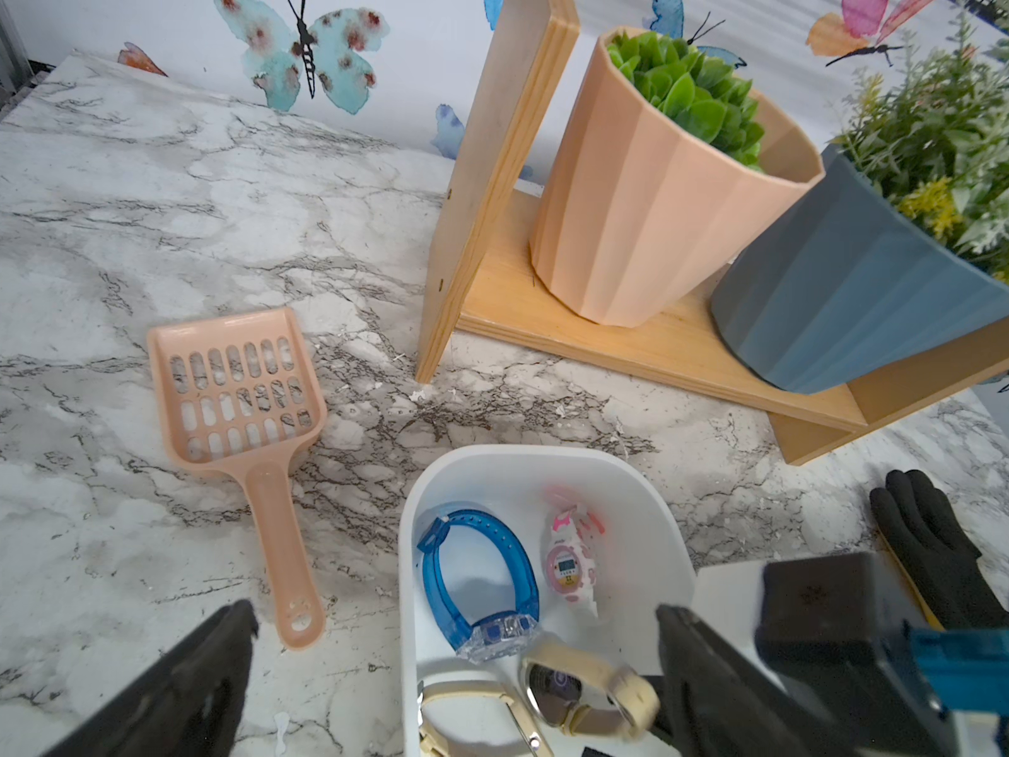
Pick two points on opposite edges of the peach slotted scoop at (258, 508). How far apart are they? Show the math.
Real size: about 18.7 cm
Edges: (226, 316), (281, 640)
Size in the image = sqrt((281 - 226)^2 + (640 - 316)^2) = 329 px
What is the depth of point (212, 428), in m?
0.263
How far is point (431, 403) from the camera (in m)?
0.319
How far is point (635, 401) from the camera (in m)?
0.382
